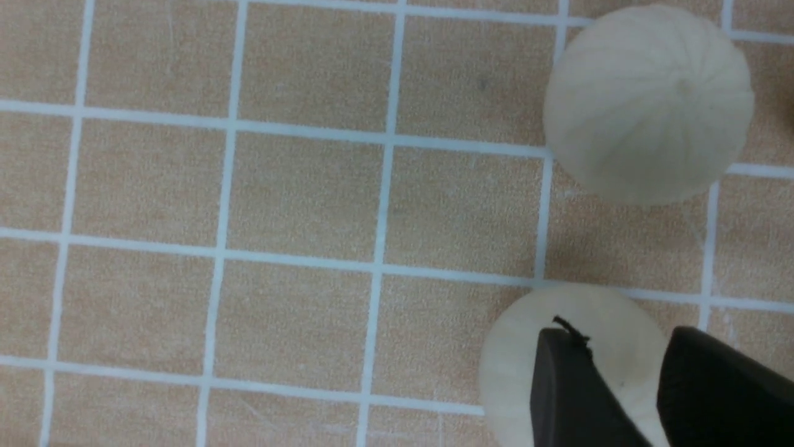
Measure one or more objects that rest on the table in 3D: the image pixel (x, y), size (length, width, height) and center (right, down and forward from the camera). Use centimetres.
1. white round object: [653, 104]; [4.7, 4.5, 3.8]; [6.2, -2.8, 14.7] cm

